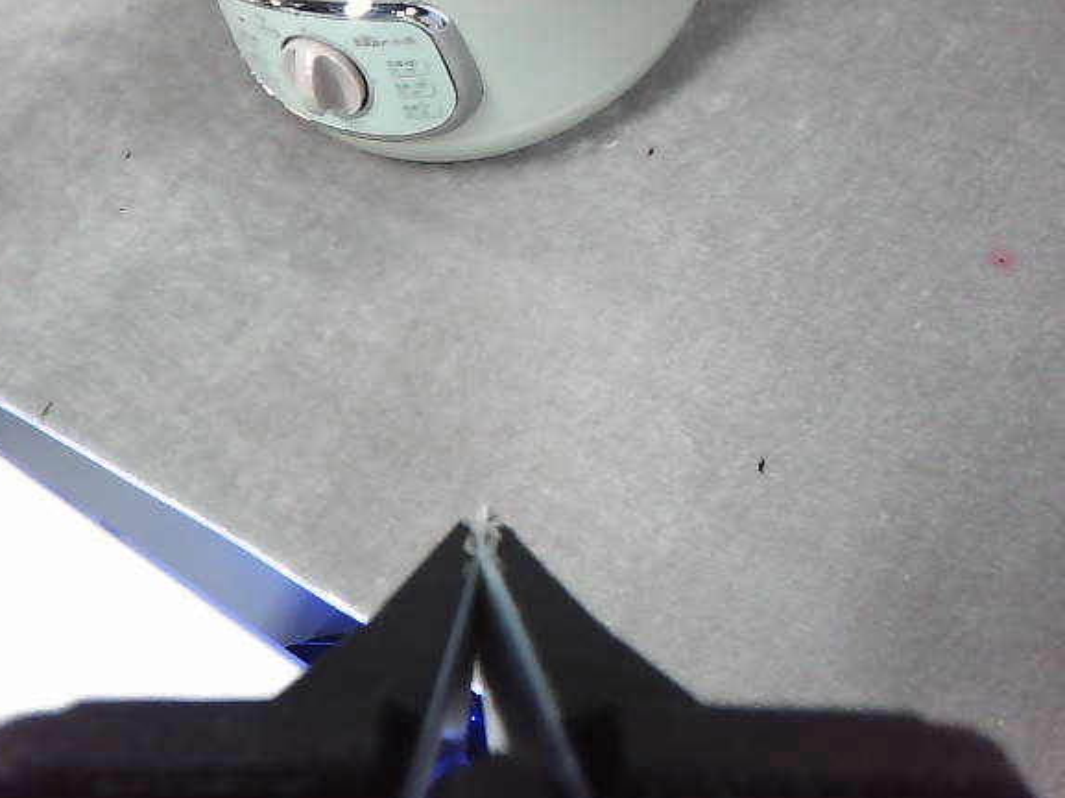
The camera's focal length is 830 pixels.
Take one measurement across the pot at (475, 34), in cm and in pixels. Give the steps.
Real size ≈ 19.6 cm
Edges: (239, 51), (665, 51)
Size in pixels = 665 - 239 = 426 px
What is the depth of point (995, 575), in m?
0.299
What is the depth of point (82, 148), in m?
0.491
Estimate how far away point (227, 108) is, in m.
0.478
